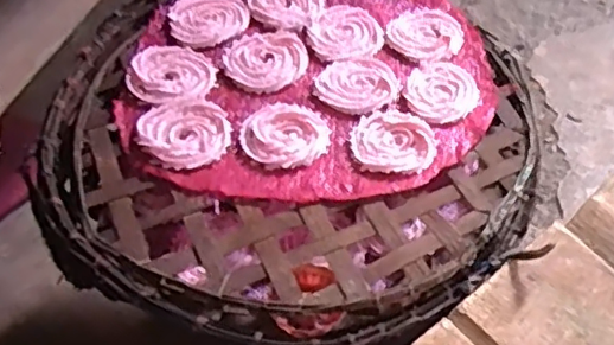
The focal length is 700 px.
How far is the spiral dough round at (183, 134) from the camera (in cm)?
61.9
